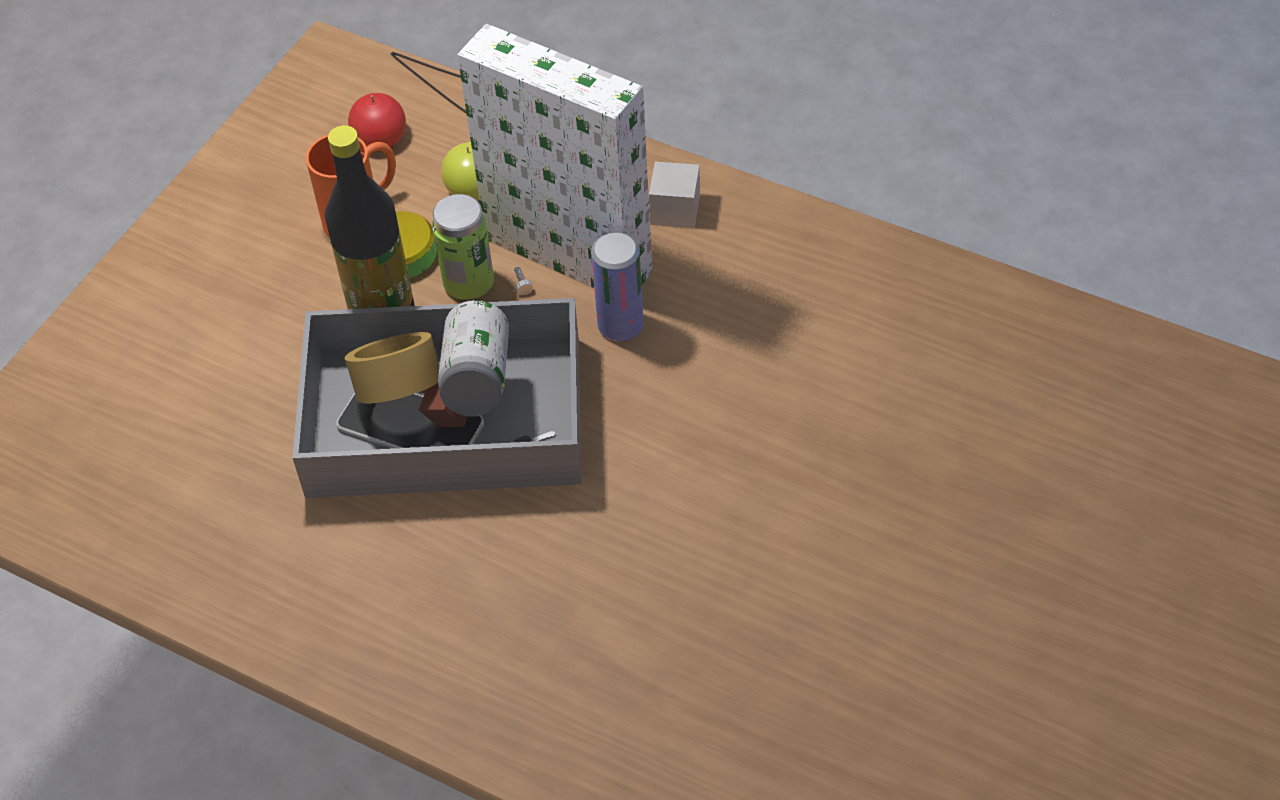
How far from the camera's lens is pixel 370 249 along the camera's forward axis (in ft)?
6.858

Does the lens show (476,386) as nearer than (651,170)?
Yes

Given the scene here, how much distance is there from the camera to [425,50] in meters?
3.797

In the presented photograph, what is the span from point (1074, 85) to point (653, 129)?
31.60 inches

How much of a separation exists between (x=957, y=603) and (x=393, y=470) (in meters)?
0.607

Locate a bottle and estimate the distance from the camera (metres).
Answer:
[364, 232], 2.070 metres

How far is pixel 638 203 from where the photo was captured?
7.057 feet

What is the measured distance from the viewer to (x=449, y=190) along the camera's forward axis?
2.324m

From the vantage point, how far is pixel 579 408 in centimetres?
213.6

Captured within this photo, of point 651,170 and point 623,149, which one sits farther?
point 651,170

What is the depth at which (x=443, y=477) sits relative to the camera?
6.810 ft

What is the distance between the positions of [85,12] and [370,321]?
2037 mm

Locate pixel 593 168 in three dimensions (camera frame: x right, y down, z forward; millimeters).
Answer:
(-50, -250, 2089)

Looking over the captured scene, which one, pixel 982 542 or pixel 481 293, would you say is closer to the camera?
pixel 982 542

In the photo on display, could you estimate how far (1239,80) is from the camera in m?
3.662

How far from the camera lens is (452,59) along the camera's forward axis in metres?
3.778

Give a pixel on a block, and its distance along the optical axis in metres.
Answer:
[674, 194], 2.272 metres

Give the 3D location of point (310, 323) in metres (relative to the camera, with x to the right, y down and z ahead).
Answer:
(-0.366, -0.085, 2.151)

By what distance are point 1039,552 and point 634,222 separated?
57.1cm
